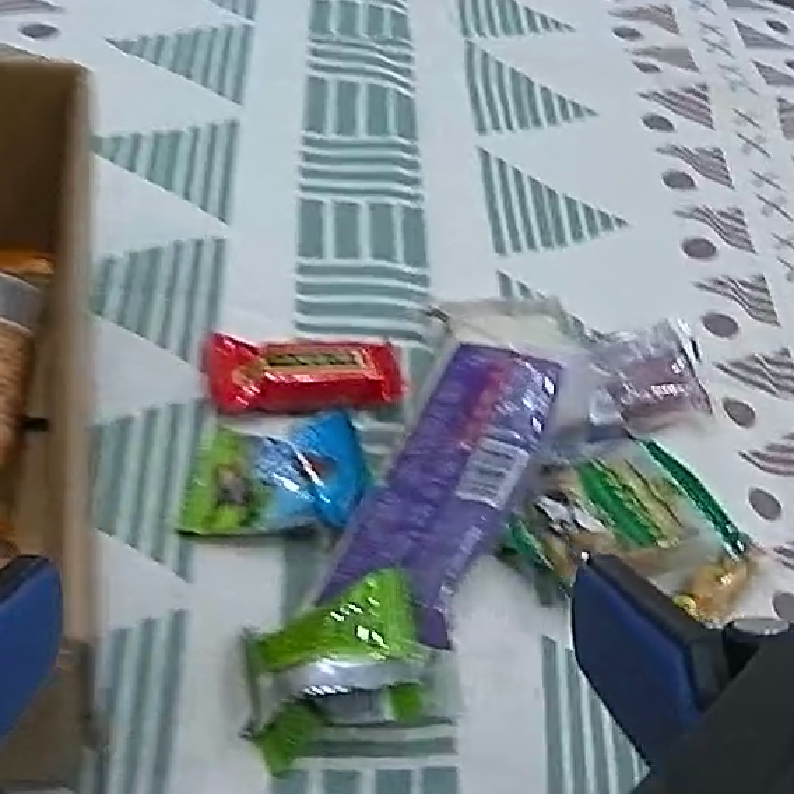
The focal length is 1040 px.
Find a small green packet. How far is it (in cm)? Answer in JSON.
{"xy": [338, 657], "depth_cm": 27.4}
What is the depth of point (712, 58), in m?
0.595
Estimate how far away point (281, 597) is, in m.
0.320
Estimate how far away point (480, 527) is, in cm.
30.3
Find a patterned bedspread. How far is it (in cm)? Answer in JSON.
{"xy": [611, 91], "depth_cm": 55.2}
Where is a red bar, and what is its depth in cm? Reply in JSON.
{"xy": [304, 371], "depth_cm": 36.8}
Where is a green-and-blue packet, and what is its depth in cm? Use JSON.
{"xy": [283, 475], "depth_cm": 32.6}
